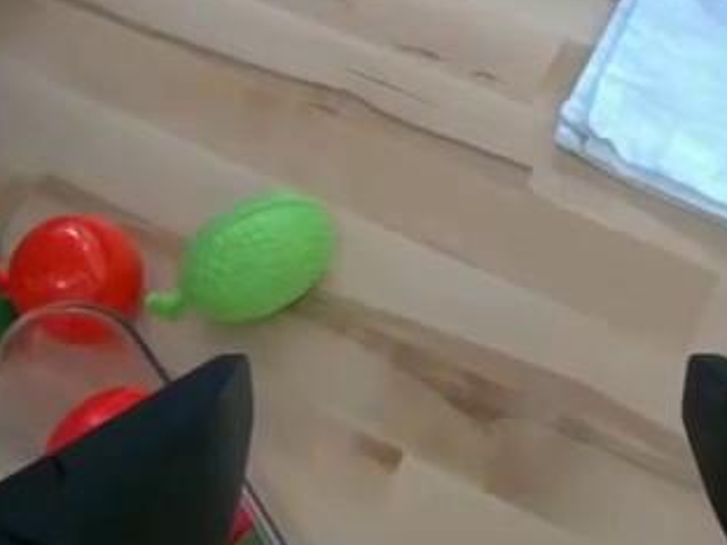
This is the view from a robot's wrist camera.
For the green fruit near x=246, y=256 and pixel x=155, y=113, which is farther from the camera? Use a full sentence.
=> Between the green fruit near x=246, y=256 and pixel x=155, y=113, the one lying at greater depth is pixel x=155, y=113.
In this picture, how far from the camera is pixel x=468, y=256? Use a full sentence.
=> The distance between the camera and pixel x=468, y=256 comes out to 35.0 cm.
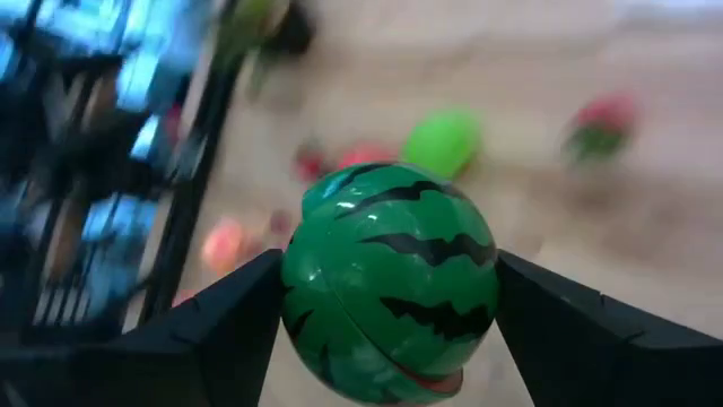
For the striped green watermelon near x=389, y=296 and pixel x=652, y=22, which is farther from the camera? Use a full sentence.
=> Between the striped green watermelon near x=389, y=296 and pixel x=652, y=22, the one lying at greater depth is pixel x=652, y=22.
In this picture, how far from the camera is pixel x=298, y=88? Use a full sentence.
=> The distance between the camera and pixel x=298, y=88 comes out to 47.9 cm.
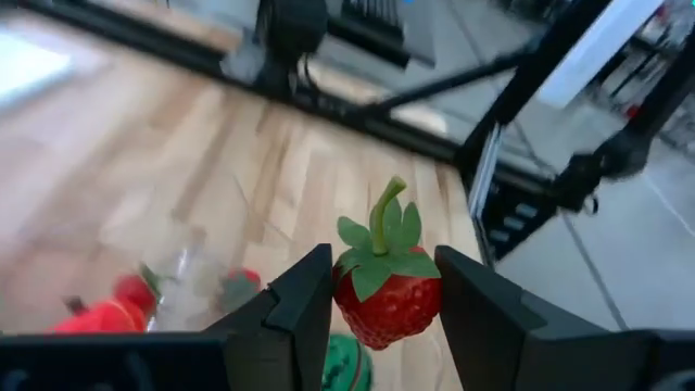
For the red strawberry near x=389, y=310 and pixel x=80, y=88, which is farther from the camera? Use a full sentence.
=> Between the red strawberry near x=389, y=310 and pixel x=80, y=88, the one lying at greater depth is pixel x=80, y=88.
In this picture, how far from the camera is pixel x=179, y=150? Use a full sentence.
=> The distance between the camera and pixel x=179, y=150 comes out to 42.8 cm.
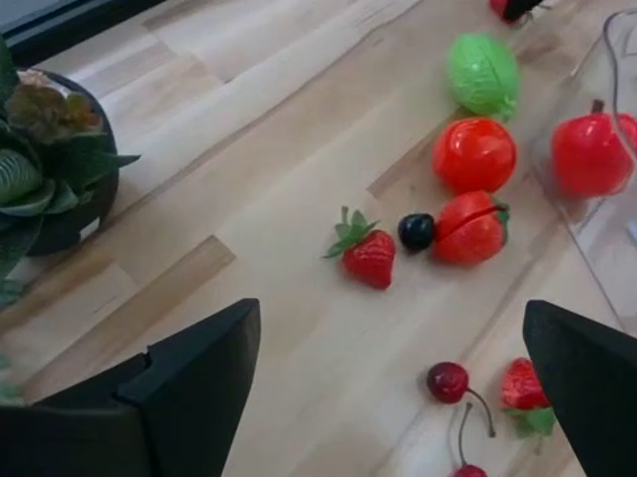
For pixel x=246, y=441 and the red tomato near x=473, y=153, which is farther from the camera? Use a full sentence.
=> Between pixel x=246, y=441 and the red tomato near x=473, y=153, the one lying at greater depth is the red tomato near x=473, y=153.
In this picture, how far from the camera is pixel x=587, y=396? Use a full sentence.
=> The distance between the camera and pixel x=587, y=396 comes out to 7.8 cm.
